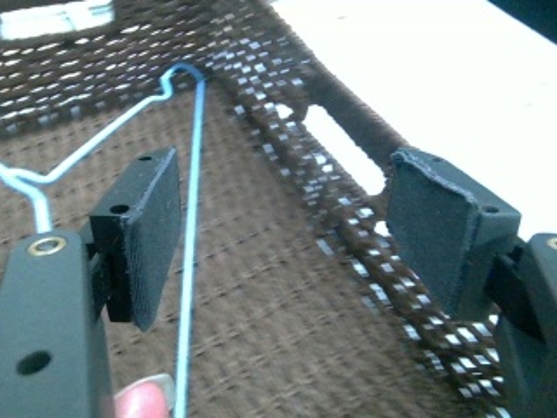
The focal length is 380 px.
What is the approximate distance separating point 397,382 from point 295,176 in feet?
0.528

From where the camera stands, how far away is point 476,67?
0.505 m

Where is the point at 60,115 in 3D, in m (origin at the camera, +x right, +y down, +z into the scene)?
(-0.185, -0.079, 0.307)

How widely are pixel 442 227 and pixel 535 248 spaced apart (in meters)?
0.021

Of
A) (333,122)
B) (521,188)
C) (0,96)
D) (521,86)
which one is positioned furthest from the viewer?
(521,86)

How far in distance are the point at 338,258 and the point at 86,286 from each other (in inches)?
9.22

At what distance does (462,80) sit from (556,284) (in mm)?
480

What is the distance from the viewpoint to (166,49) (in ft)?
1.089

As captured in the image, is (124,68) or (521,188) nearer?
(124,68)

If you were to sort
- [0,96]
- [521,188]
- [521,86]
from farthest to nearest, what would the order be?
[521,86]
[521,188]
[0,96]

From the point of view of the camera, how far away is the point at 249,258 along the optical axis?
269 millimetres

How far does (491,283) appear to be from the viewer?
84 mm

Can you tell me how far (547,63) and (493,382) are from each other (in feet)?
1.703

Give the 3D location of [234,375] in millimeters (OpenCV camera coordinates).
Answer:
(-26, 98, 221)

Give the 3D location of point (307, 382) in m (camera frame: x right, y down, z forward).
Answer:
(0.017, 0.105, 0.228)

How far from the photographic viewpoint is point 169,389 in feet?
0.680

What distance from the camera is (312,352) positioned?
0.786 ft

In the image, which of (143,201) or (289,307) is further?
(289,307)

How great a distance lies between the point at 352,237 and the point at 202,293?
108 mm

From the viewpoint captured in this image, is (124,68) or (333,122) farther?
(124,68)

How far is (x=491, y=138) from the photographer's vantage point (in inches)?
16.40

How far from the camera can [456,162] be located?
0.381 metres

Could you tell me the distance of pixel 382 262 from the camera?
0.247 metres
